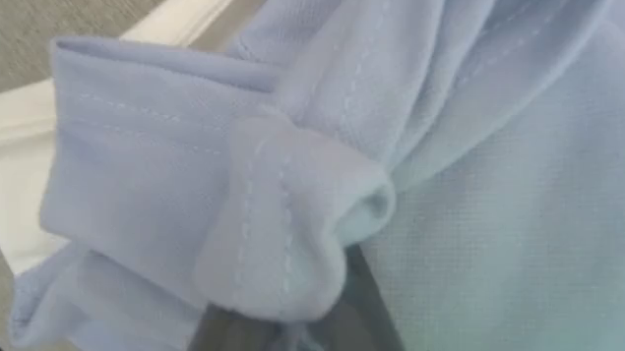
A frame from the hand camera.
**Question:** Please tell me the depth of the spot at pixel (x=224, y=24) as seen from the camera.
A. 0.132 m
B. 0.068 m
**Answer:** A

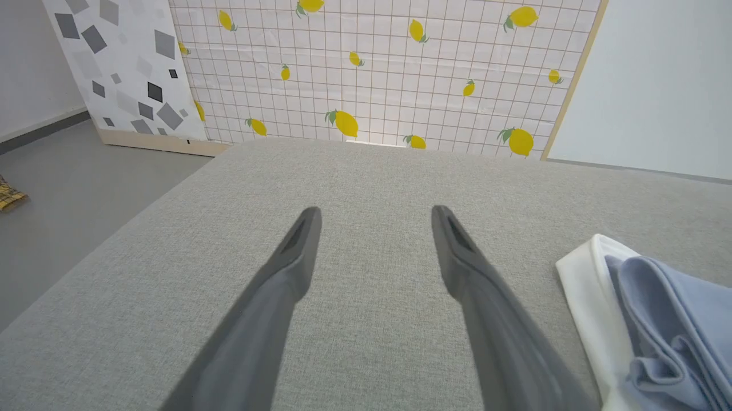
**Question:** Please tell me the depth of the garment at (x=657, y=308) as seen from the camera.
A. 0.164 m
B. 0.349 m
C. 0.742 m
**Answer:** A

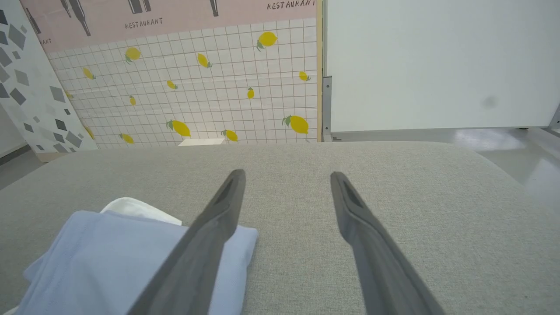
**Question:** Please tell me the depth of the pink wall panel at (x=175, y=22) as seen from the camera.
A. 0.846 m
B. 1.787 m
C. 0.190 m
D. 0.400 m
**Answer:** A

